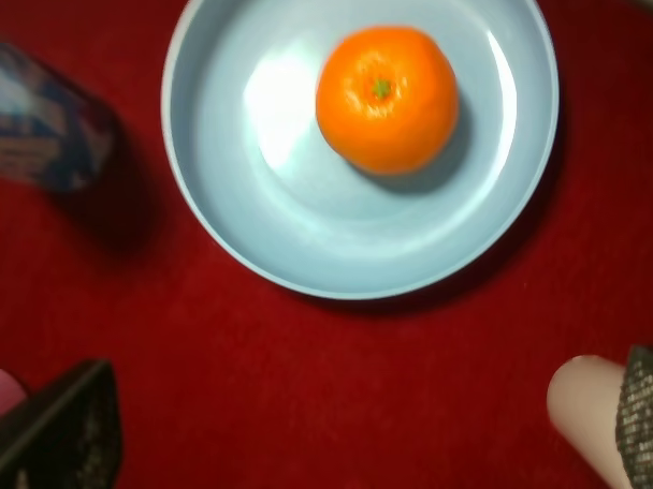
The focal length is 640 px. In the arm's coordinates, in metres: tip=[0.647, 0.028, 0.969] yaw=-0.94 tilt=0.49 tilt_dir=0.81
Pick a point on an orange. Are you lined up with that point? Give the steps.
Orange: at (388, 103)
Spot straight below the gripper: (390, 327)
Offset right in the picture ≈ 0.002 m
Offset up in the picture ≈ 0.113 m
Picture right, in the arm's axes = (cos(yaw), sin(yaw)) = (cos(-0.94), sin(-0.94)) = (0.590, -0.808)
Picture up, in the arm's axes = (-sin(yaw), cos(yaw)) = (0.808, 0.590)
Move = offset right × picture right + offset up × picture up = 0.002 × (0.590, -0.808) + 0.113 × (0.808, 0.590) = (0.092, 0.065) m
New position = tip + move = (0.647, 0.028) + (0.092, 0.065) = (0.739, 0.093) m
Distance to move = √(0.092² + 0.065²) = 0.113 m
Lined up (within 0.02 m)? 0.113 ≥ 0.02, so no
